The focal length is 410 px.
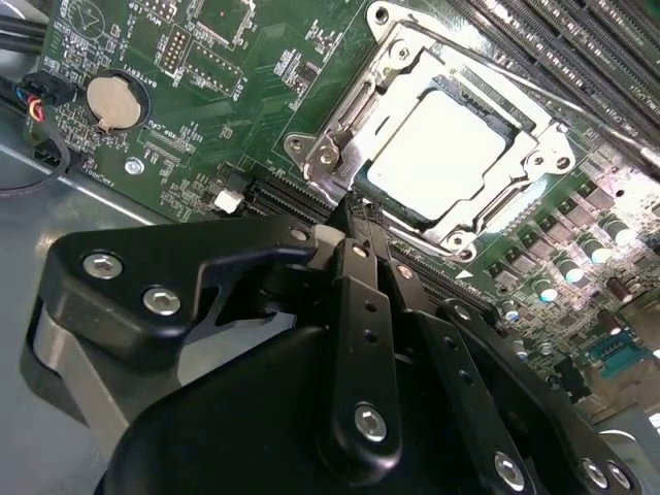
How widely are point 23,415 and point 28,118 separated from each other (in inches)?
8.01

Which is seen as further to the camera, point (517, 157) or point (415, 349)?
point (517, 157)

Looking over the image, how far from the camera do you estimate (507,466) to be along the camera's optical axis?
0.065m

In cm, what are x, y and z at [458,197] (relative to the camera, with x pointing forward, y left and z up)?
(16.9, -5.4, 2.0)

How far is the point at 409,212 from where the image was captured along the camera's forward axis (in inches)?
7.01

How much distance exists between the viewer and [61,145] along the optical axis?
0.152 m

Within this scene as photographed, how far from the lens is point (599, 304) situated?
207 millimetres

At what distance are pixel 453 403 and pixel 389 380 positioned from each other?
13mm

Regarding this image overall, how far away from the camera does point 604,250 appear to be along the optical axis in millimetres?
180

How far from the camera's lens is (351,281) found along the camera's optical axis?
9.9 centimetres

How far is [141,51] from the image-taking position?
5.80 inches

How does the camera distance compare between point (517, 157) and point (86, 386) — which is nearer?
point (86, 386)

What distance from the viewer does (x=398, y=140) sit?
0.510 ft

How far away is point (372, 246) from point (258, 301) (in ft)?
0.141

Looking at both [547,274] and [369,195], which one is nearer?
[369,195]

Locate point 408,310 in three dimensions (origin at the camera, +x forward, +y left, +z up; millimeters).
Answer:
(105, -21, -17)

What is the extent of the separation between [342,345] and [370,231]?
7.0cm

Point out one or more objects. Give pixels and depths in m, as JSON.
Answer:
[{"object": "green motherboard", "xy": [205, 134], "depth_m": 0.164}]
